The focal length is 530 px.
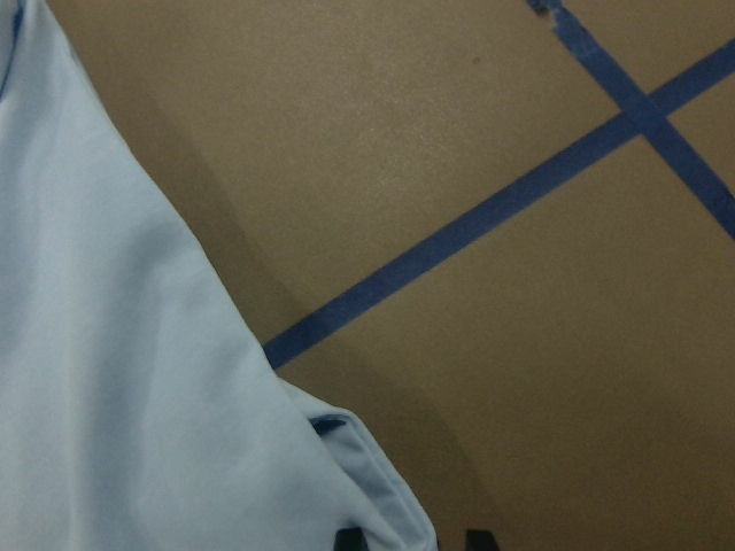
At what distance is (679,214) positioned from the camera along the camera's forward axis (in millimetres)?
174

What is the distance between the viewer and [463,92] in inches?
7.66

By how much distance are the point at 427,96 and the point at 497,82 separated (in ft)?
0.085

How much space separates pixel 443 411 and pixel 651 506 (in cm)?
6.6

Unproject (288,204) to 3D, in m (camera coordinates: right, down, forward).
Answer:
(-0.029, -0.025, 0.195)

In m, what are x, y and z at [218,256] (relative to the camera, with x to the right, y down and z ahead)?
(-0.055, -0.006, 0.194)

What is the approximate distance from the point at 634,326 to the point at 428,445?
7.6cm

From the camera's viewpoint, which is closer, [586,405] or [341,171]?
[586,405]

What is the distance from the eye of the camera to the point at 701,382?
162mm

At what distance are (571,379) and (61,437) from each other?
169 mm

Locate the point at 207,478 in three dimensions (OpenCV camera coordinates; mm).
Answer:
(-50, 63, 163)

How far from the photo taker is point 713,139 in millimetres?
177

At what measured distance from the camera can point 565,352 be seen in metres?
0.170

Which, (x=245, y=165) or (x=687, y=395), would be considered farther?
(x=245, y=165)

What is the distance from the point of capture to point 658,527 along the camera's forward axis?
0.509 ft

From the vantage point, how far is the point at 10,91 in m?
0.206

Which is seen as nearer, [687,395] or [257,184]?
[687,395]

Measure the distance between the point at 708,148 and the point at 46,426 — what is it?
9.54 inches

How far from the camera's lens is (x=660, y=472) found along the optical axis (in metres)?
0.158

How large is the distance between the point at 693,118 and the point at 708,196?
2.8 centimetres

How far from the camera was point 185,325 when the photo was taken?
0.574ft
